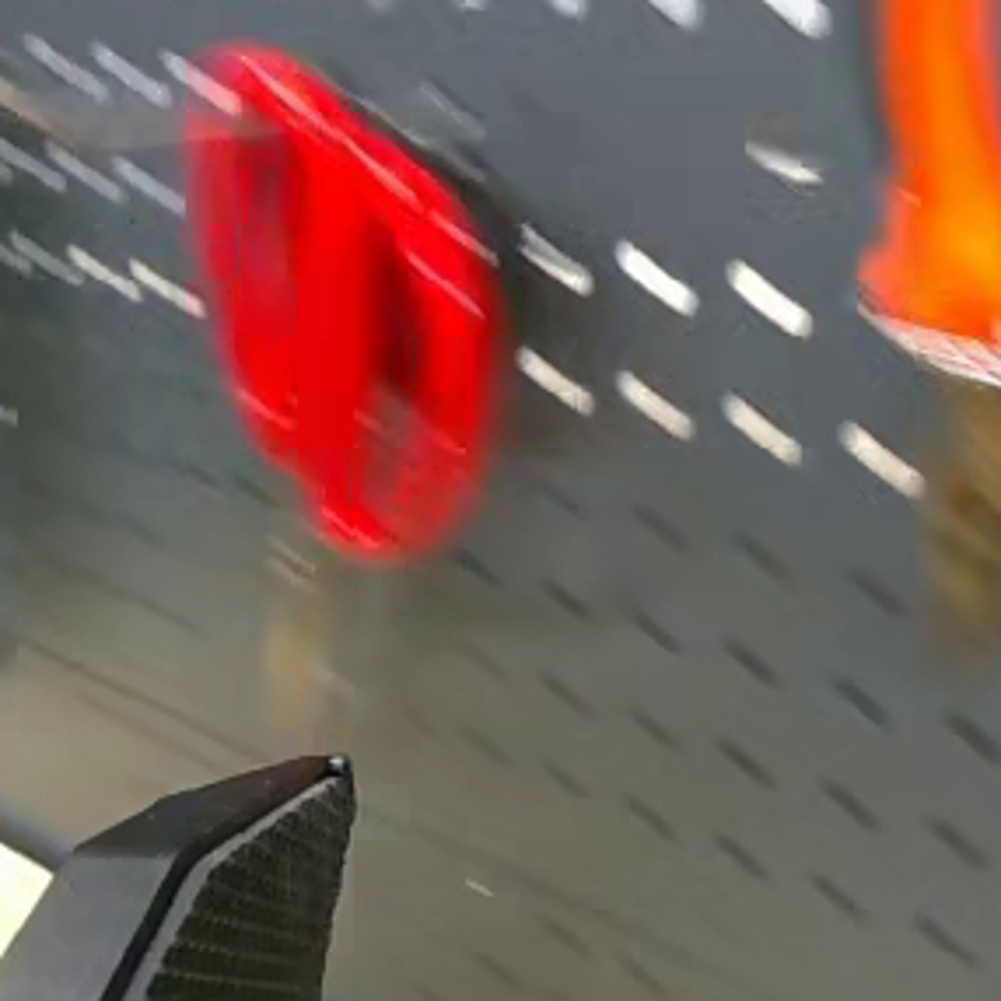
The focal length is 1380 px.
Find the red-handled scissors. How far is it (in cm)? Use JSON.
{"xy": [351, 271], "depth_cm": 25.9}
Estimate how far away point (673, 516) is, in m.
0.259
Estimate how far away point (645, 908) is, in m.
0.313
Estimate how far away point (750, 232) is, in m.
0.225
